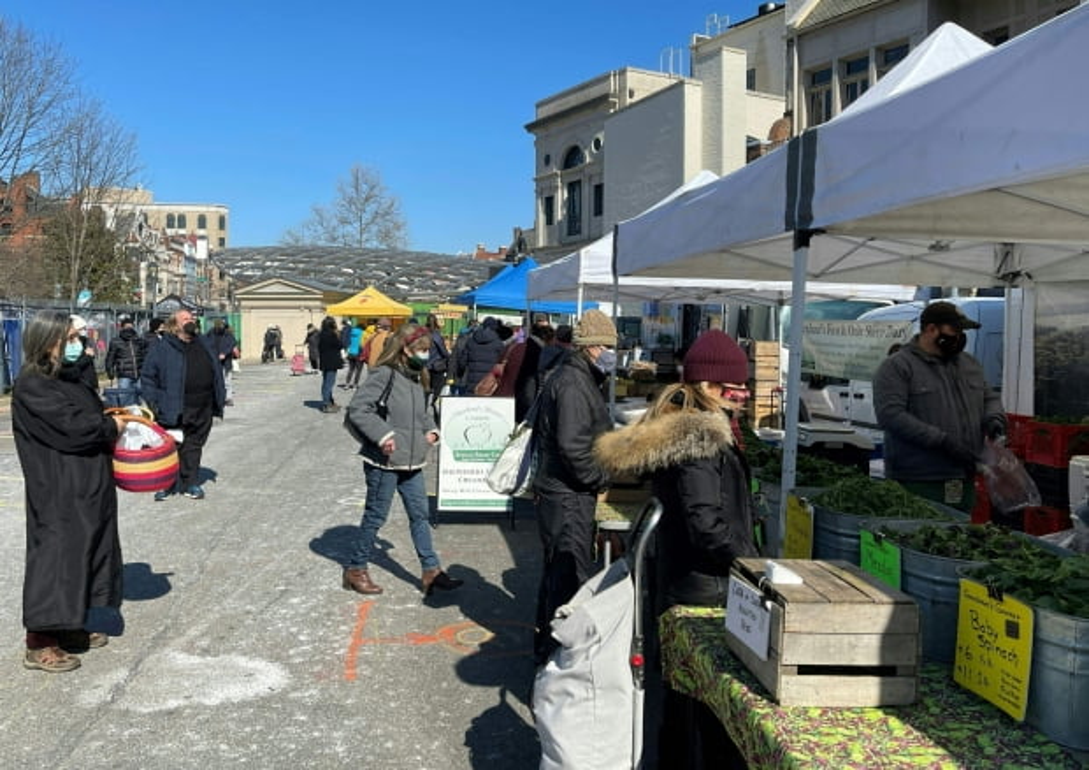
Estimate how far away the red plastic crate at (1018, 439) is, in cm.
641.2
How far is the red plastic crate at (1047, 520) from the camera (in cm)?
527.7
